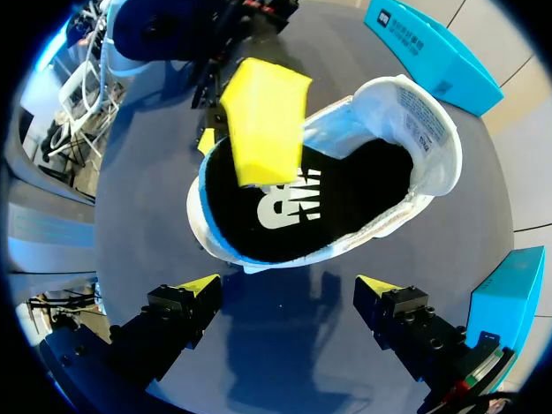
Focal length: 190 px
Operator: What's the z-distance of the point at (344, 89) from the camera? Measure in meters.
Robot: 0.235 m
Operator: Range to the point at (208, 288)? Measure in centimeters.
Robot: 9.0 cm
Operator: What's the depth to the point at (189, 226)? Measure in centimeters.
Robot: 19.9 cm
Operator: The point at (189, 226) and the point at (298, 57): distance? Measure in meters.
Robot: 0.325 m
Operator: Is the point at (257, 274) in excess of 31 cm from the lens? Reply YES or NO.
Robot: NO
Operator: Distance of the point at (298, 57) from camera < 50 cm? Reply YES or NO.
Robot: YES
